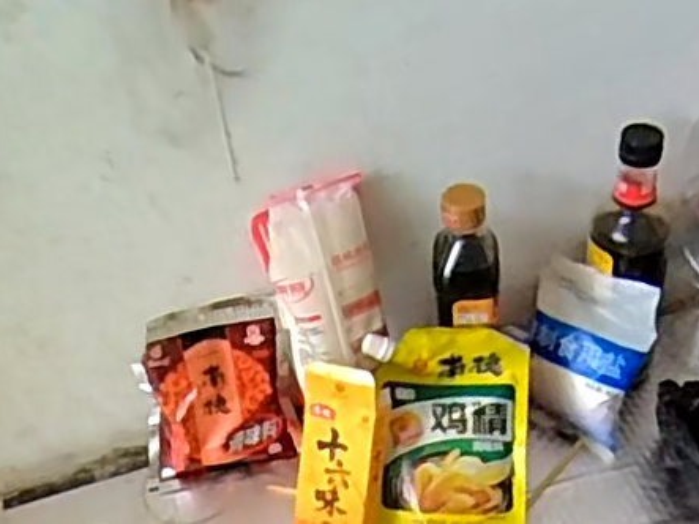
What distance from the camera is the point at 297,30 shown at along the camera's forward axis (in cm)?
62.8

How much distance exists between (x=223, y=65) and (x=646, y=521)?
1.537ft

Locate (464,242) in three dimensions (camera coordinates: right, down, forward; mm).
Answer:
(84, -14, 685)

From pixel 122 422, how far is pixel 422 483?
0.263 m

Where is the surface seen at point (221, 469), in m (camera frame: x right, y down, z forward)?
(-0.110, 0.179, 0.816)

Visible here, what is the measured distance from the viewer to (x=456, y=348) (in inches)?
28.45

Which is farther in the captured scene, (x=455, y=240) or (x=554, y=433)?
(x=554, y=433)

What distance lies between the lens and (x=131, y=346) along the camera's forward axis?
0.760m

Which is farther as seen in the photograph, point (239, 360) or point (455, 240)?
point (239, 360)

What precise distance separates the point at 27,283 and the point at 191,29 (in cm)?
23.6

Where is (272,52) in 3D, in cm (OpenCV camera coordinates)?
(-5.2, -14.0, 63.2)

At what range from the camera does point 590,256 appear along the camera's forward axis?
29.85 inches

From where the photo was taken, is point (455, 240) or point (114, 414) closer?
point (455, 240)

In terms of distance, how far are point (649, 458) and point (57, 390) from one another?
1.628 feet

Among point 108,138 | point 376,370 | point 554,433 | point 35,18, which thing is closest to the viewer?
point 35,18

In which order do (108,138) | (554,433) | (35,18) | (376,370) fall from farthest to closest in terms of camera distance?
(554,433)
(376,370)
(108,138)
(35,18)

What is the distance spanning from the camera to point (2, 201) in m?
0.661

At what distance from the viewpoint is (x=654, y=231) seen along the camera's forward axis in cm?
73.2

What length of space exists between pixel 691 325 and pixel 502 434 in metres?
0.232

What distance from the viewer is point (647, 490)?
76.2 centimetres

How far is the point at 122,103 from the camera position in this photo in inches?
25.01

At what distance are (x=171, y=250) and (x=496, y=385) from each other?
0.894 feet

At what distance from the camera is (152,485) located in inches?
31.64
